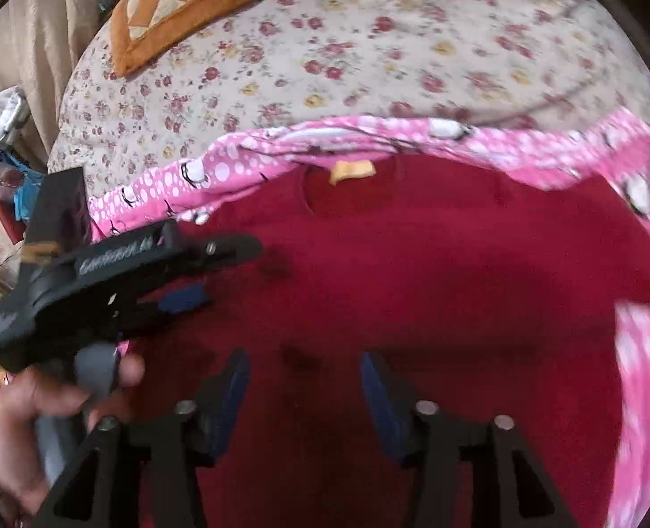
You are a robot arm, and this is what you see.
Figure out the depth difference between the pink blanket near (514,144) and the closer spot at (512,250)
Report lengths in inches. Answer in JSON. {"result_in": 3.0}
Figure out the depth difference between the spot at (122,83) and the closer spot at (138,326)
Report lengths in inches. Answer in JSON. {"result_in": 6.4}
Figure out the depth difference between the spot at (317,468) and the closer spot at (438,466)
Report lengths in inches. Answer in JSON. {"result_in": 2.2}
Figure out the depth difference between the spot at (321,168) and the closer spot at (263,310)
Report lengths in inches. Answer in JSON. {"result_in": 4.5}
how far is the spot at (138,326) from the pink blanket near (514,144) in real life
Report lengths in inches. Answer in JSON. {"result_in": 15.9}
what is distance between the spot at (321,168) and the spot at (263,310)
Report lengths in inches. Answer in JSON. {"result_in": 7.3}
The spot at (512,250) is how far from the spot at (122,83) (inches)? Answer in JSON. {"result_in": 25.4}
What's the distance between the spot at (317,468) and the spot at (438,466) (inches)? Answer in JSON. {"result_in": 3.2}
